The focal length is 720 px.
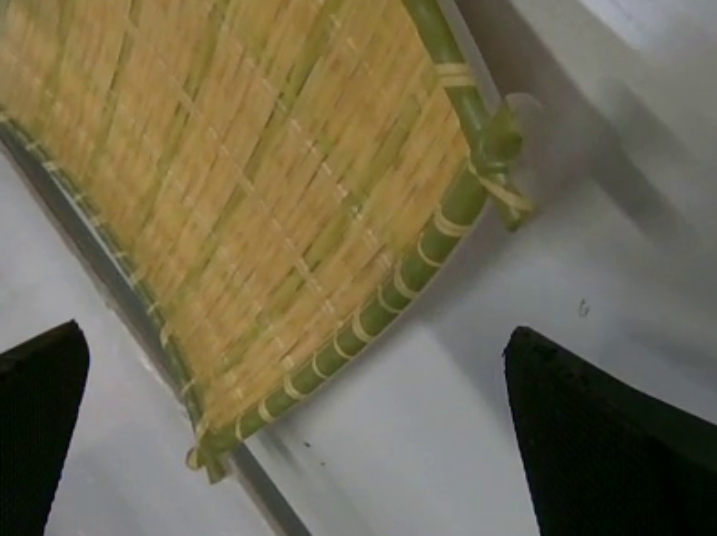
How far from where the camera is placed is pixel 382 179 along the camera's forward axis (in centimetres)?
17.7

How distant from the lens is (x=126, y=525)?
19.44 inches

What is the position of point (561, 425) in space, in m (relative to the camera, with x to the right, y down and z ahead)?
(0.032, 0.025, 0.116)

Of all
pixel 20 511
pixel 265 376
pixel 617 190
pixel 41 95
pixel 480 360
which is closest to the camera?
pixel 20 511

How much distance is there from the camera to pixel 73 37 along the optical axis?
263 mm

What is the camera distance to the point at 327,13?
0.551 feet

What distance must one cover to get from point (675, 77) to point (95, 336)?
12.82 inches

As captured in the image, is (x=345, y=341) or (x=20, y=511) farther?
(x=345, y=341)

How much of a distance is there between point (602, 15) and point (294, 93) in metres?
0.09

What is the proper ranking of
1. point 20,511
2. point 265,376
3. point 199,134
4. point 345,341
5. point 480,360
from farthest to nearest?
point 265,376 → point 199,134 → point 345,341 → point 480,360 → point 20,511

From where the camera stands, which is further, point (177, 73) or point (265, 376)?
point (265, 376)

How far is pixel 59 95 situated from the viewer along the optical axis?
287 millimetres

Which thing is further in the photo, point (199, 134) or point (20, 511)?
point (199, 134)

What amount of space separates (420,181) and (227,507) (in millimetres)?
237

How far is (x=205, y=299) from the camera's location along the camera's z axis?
27.1 cm

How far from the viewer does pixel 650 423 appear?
0.10 m

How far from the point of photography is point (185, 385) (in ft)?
0.96

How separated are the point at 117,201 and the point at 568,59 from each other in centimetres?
20.8

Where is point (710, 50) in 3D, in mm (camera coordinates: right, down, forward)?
(58, -36, 119)

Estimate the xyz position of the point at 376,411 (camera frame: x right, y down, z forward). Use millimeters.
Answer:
(6, 46, 233)

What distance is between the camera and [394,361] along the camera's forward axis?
213mm

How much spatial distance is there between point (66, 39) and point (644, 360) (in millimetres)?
231

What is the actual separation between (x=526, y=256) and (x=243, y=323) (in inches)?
4.93
